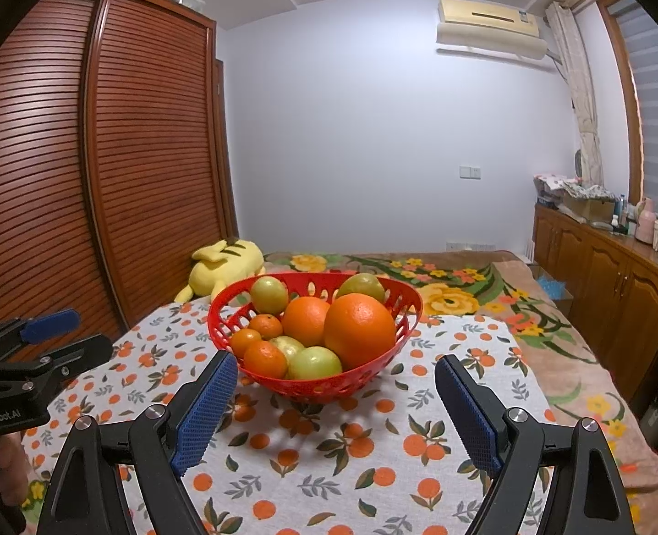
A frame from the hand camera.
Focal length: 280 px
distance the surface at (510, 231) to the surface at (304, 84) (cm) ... 203.4
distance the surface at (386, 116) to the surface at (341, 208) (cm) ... 81.9
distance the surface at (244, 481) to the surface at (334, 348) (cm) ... 16.9
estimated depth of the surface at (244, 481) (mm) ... 201
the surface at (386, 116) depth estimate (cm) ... 187.5
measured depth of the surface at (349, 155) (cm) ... 205.1
